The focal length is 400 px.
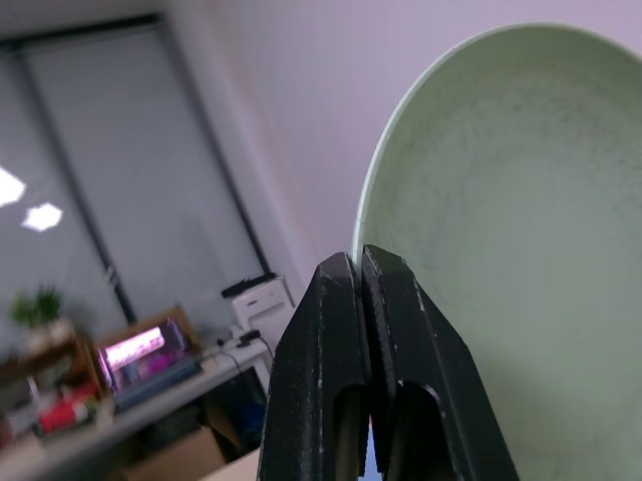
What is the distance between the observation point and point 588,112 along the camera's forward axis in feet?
0.504

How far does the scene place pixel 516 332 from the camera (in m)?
0.131

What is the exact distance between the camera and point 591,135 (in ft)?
0.508

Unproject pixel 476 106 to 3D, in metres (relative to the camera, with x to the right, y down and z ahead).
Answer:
(0.055, -0.045, 0.133)

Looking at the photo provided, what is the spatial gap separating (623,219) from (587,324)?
1.81 inches

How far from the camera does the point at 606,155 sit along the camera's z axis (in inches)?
6.11

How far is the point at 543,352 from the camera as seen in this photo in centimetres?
13.1

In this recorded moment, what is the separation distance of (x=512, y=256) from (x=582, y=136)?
6.3 centimetres

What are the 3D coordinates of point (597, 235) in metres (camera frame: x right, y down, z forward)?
(0.106, -0.002, 0.148)

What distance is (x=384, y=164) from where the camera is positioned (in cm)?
10.6

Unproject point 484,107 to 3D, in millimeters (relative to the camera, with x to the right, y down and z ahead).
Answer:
(58, -46, 135)

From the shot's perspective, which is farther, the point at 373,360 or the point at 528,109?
the point at 528,109

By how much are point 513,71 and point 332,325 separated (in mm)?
121

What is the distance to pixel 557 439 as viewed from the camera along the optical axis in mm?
123

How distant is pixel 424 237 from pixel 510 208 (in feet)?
0.122

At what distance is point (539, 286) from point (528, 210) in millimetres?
27

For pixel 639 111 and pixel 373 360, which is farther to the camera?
pixel 639 111

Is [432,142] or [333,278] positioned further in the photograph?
[432,142]

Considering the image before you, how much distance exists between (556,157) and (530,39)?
4.5 centimetres

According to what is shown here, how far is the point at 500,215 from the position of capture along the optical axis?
135 millimetres

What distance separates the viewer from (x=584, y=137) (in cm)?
15.4
